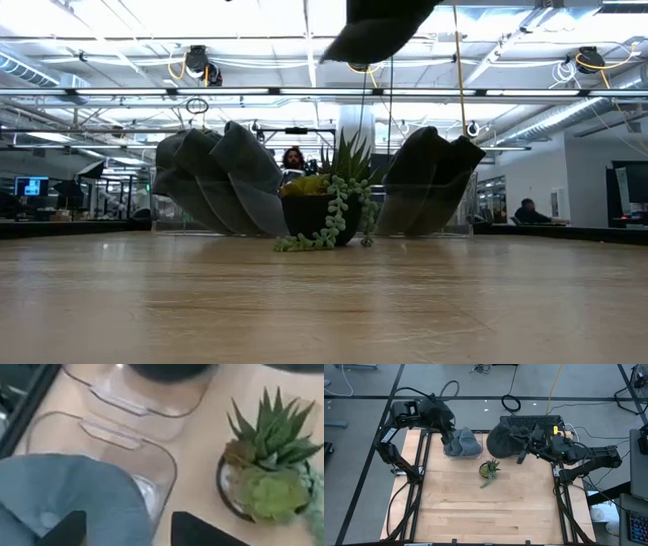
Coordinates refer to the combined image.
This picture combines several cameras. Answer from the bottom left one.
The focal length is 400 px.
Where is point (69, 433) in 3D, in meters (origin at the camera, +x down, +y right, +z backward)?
(-0.030, -0.128, -0.538)

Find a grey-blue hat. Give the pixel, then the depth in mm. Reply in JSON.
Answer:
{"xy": [82, 488], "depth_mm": 364}

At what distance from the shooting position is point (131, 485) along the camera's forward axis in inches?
15.42

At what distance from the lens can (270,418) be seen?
445 millimetres

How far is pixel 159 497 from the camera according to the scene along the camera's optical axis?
515 mm

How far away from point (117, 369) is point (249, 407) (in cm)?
18.8

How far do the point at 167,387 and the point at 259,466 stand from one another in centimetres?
18.3

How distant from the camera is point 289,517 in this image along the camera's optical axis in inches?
17.49

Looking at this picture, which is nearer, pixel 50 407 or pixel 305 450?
pixel 305 450

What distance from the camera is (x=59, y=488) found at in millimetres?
344

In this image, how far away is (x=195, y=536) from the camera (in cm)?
9.0

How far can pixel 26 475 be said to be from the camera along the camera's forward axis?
33.4cm

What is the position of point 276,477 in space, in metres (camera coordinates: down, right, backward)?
(0.024, 0.116, -0.446)

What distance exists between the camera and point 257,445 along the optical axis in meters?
0.439

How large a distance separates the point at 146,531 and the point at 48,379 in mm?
322

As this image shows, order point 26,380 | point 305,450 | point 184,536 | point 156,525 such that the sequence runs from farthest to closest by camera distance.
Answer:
point 26,380
point 156,525
point 305,450
point 184,536

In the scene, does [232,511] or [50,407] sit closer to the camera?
[232,511]

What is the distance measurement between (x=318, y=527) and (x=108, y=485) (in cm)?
26.9
